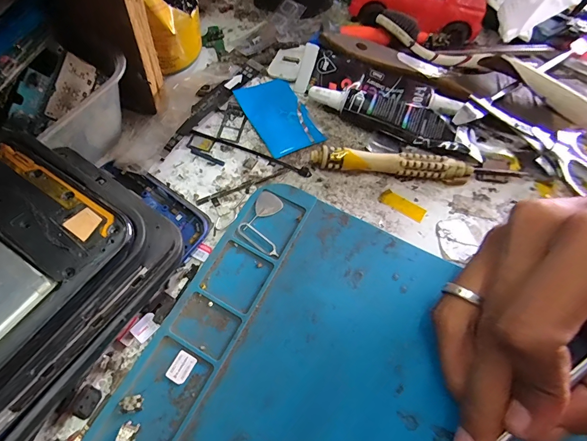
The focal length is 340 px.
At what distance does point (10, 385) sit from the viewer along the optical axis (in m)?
0.090

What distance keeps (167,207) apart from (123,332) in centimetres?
6.7

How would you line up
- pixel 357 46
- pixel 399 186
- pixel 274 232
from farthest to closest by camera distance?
pixel 357 46 > pixel 399 186 > pixel 274 232

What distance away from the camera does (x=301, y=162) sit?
0.691ft

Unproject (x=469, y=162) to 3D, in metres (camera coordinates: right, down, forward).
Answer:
(0.103, -0.034, 0.216)

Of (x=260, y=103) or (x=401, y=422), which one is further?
(x=260, y=103)

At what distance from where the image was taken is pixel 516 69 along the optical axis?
0.238m

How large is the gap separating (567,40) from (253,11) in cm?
24.0

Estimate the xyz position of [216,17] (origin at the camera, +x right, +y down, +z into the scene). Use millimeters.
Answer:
(-61, -159, 266)

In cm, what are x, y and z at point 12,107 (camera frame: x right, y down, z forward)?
(-13.6, -5.4, 15.2)

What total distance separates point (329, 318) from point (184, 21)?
0.189 metres

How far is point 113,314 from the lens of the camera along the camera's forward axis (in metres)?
0.119

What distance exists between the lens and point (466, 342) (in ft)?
0.500

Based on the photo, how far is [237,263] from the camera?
0.174 meters

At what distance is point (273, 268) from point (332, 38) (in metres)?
0.159

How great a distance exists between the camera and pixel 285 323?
16.3 centimetres

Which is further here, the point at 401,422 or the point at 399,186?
the point at 399,186

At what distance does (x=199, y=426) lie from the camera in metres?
0.139

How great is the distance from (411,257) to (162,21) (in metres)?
0.191

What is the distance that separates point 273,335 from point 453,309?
0.079 metres

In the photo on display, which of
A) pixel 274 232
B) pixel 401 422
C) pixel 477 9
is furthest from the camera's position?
pixel 477 9

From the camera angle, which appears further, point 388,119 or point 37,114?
point 388,119

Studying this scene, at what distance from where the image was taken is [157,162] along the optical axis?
19.7cm
